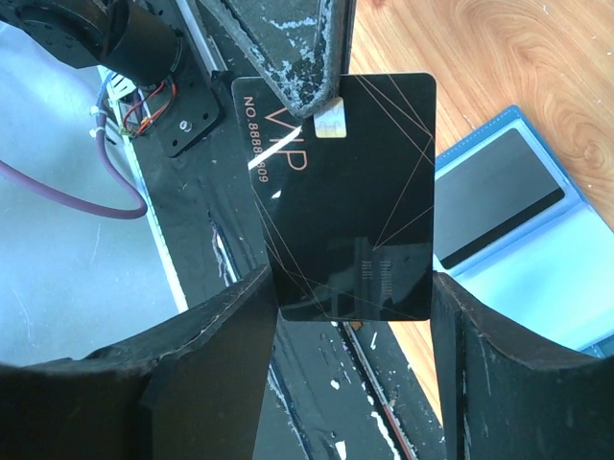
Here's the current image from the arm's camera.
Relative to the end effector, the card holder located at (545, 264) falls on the right.
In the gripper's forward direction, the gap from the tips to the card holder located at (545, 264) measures 52 millimetres.
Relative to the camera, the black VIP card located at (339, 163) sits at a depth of 114 millimetres.
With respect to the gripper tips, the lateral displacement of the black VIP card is 3 millimetres left.
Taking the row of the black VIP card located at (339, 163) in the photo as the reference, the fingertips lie below it.
